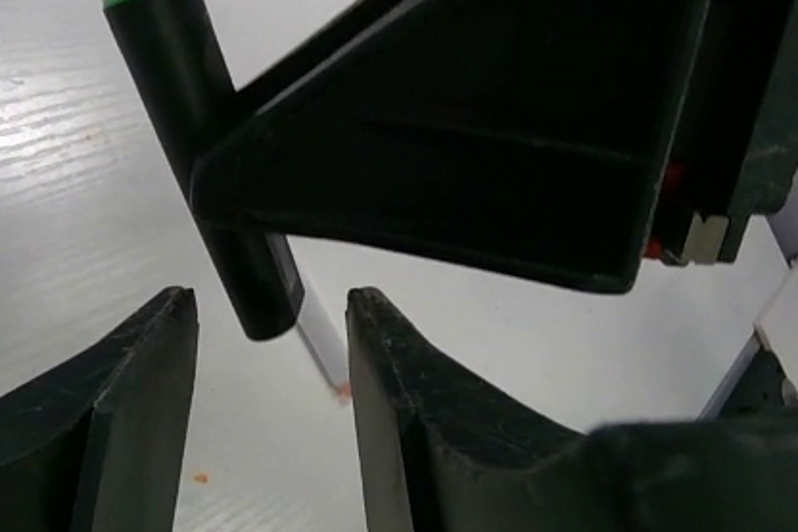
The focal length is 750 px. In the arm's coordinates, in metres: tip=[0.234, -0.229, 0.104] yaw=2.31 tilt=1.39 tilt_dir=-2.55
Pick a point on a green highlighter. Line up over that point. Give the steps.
Green highlighter: pixel (160, 20)
Spot straight below the gripper: (254, 306)
Offset right in the picture ≈ -0.037 m
Offset up in the picture ≈ 0.040 m
Picture right, in the arm's axes = (cos(yaw), sin(yaw)) = (cos(2.31), sin(2.31)) = (-0.674, 0.739)
Picture up, in the arm's axes = (-sin(yaw), cos(yaw)) = (-0.739, -0.674)
Move = offset right * picture right + offset up * picture up = -0.037 * (-0.674, 0.739) + 0.040 * (-0.739, -0.674) = (-0.005, -0.054) m
New position = tip + move = (0.234, -0.229) + (-0.005, -0.054) = (0.229, -0.283) m
Distance to move = sqrt((-0.005)^2 + (-0.054)^2) = 0.054 m
Already lined up (within 0.02 m)? 0.054 >= 0.02, so no
